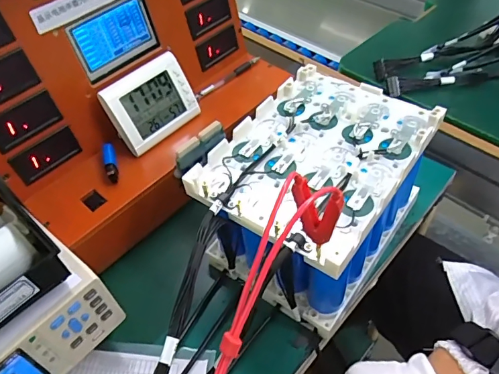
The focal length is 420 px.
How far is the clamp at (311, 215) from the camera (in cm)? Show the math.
Opposite edges: (336, 187), (316, 244)
True size ≈ 4.4 cm
Size in pixels = √((336 - 316)² + (244 - 187)²) = 60 px
Distance from the camera = focal length × true size / size in pixels = 420 × 4.4 / 60 = 30.8 cm
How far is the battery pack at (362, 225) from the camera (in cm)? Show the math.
Opposite edges: (364, 84), (241, 279)
True size ≈ 26.2 cm
Size in pixels = √((364 - 241)² + (279 - 84)²) = 231 px
Distance from the camera = focal length × true size / size in pixels = 420 × 26.2 / 231 = 47.6 cm
